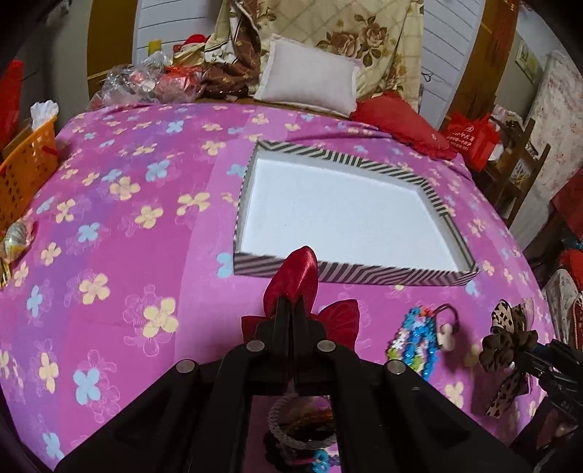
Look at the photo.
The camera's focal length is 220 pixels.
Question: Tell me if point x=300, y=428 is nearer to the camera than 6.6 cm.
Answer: No

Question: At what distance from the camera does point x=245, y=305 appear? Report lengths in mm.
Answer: 192 mm

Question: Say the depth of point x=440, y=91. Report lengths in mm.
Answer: 834 mm

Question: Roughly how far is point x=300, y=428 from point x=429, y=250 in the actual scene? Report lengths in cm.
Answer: 29.0 cm

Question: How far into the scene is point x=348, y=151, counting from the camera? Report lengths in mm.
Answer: 447 mm

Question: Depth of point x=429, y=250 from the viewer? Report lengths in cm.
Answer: 29.2 cm

